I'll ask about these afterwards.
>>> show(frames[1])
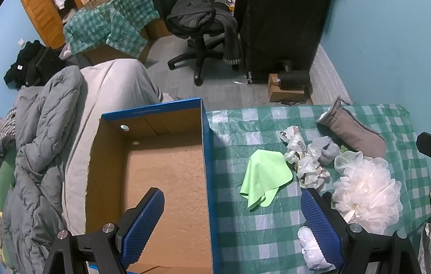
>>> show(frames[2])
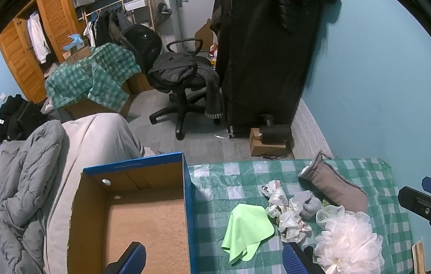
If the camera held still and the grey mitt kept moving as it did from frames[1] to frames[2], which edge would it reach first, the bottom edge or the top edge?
the bottom edge
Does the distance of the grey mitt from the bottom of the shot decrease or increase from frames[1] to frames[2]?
decrease
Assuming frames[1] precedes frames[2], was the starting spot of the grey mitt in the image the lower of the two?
no
